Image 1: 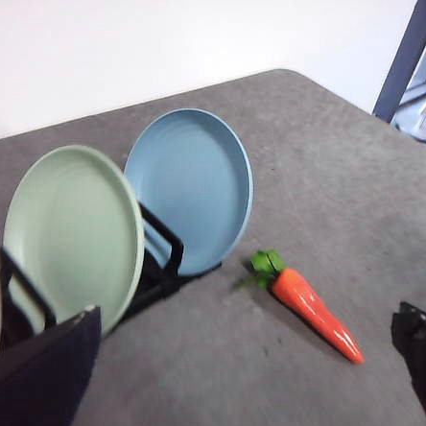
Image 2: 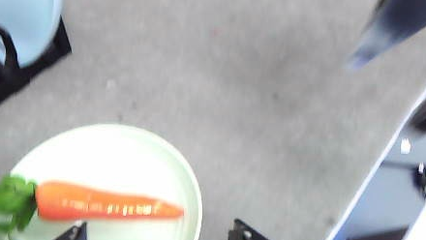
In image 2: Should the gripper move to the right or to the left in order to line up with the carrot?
left
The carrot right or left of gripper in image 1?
right
